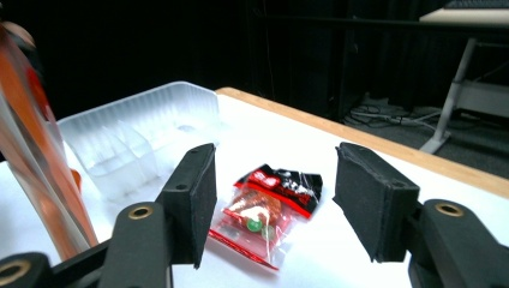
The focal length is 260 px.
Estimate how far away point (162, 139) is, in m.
0.514
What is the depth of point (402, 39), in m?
1.824
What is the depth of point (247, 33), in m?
1.501
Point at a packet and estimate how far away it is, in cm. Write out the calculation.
Pixel: (270, 203)
Edges: (234, 188), (295, 223)
Span in pixels = sqrt((295 - 234)^2 + (223 - 188)^2) = 70 px
True span: about 9.3 cm
Distance = focal length * true span / span in pixels = 260 * 9.3 / 70 = 34.5 cm
